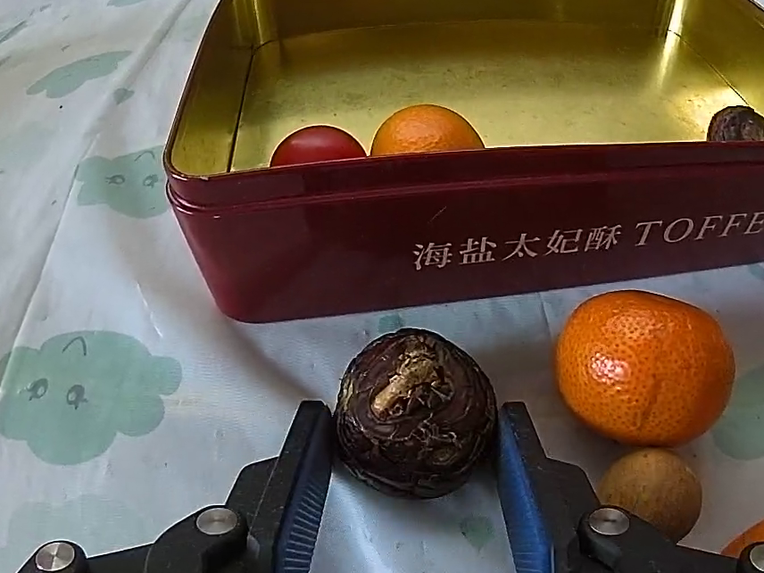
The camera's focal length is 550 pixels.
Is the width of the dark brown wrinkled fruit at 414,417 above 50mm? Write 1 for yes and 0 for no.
0
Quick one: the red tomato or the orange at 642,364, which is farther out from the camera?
red tomato
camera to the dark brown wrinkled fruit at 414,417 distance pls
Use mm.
108
